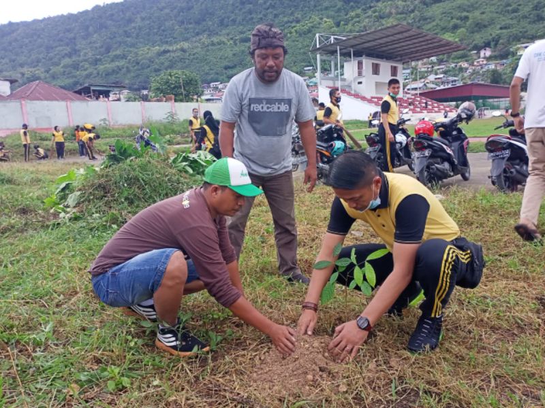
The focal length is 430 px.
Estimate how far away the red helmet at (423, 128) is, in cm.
594.1
